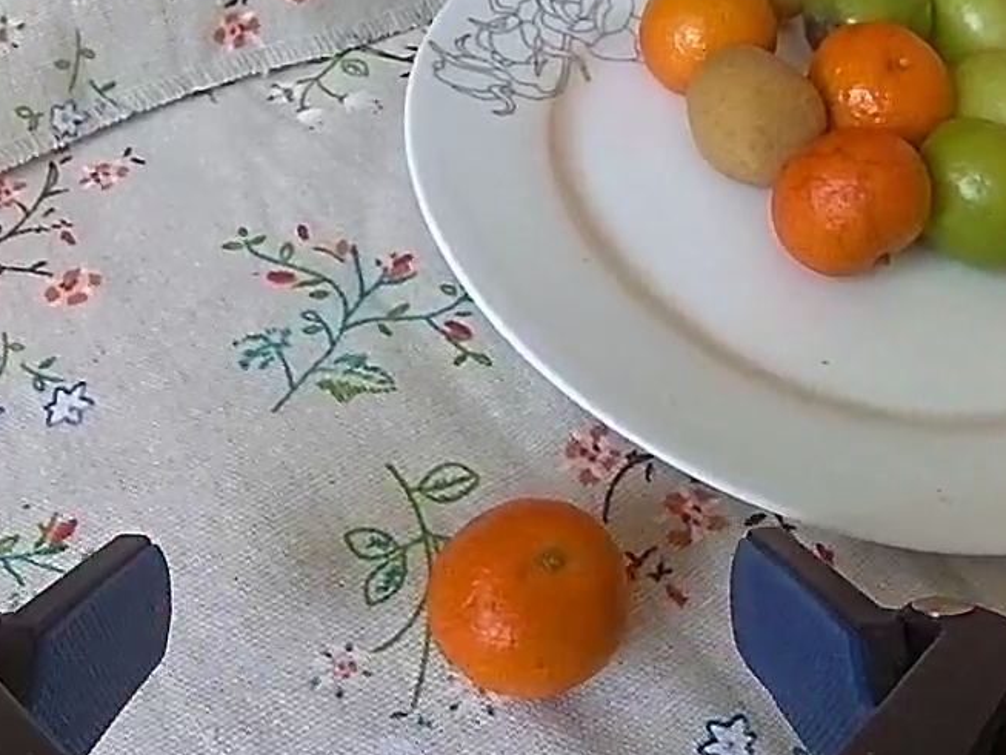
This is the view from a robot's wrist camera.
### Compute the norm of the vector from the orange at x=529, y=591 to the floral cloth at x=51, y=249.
5.0 inches

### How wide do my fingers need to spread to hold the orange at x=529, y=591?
1.2 inches

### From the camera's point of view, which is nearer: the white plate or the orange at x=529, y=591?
the orange

